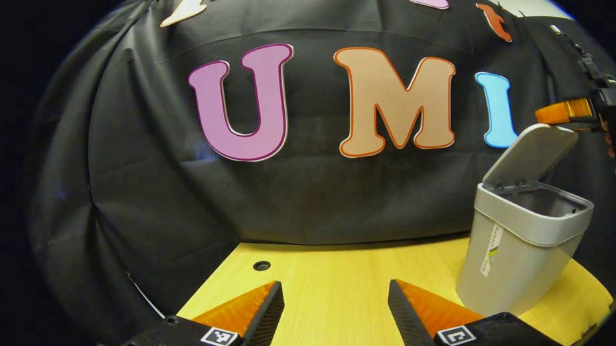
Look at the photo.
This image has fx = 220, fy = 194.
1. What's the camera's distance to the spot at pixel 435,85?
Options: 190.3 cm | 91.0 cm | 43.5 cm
43.5 cm
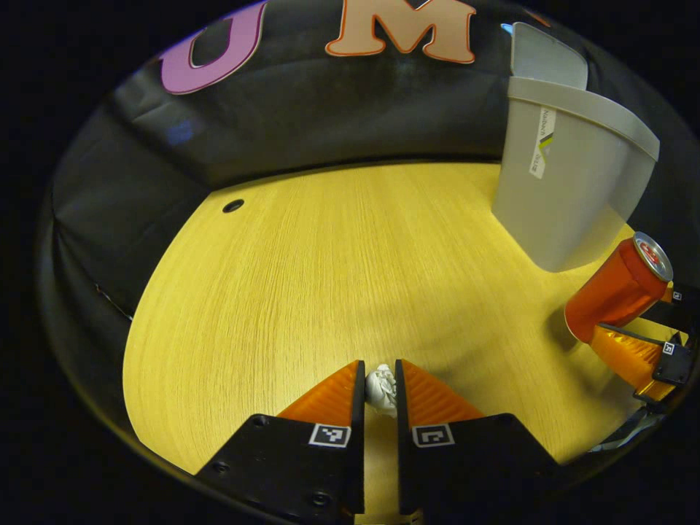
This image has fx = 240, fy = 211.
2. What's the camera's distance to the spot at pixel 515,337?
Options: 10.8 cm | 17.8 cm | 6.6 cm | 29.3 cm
17.8 cm
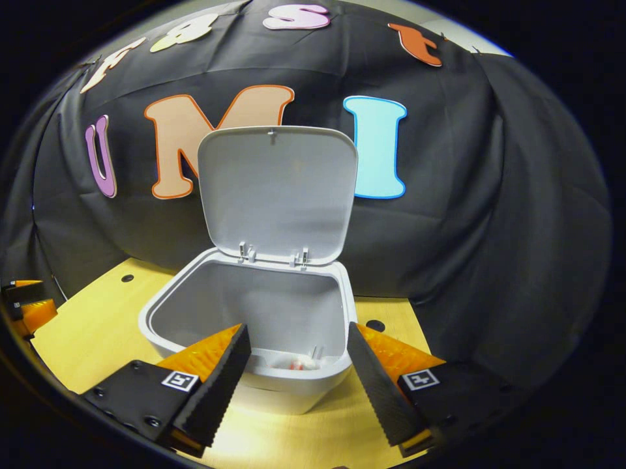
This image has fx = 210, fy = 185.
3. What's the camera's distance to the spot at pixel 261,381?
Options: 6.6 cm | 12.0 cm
12.0 cm
